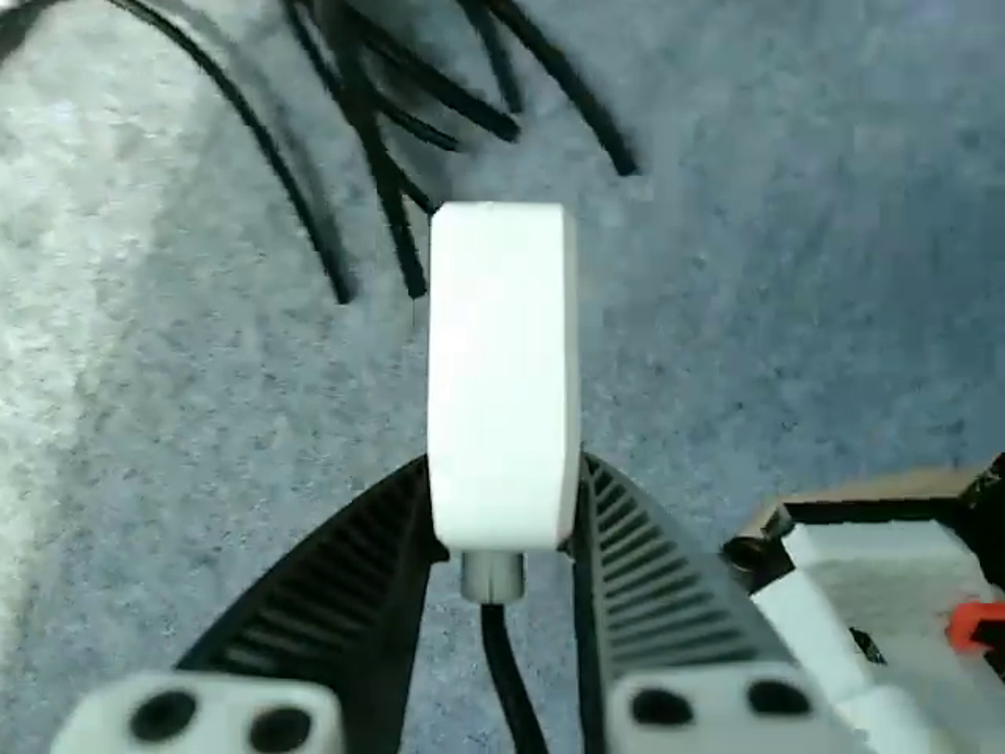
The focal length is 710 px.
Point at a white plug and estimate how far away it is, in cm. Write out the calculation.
Pixel: (500, 362)
Opposite edges: (504, 203), (504, 550)
Span in the image = 550 - 203 = 347 px
Real span ≈ 5.3 cm
Depth = focal length * real span / span in the image = 710 * 5.3 / 347 = 10.8 cm
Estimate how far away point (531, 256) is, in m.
0.11
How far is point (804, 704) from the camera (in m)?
0.07
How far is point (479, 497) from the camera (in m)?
0.11
